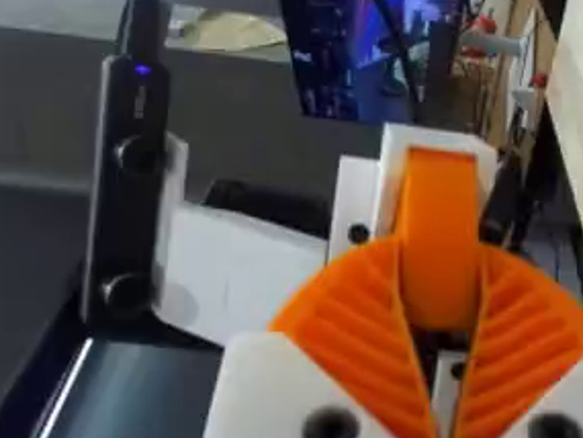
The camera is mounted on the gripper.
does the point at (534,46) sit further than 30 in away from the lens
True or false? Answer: true
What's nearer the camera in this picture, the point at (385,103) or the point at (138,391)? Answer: The point at (385,103) is the nearer one.
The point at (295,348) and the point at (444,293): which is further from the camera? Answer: The point at (444,293) is more distant.
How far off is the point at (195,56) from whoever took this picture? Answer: Its depth is about 85.3 in.
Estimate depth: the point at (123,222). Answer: The point at (123,222) sits about 13.0 in away.
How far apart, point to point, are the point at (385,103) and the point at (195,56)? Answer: It's about 37.4 in.
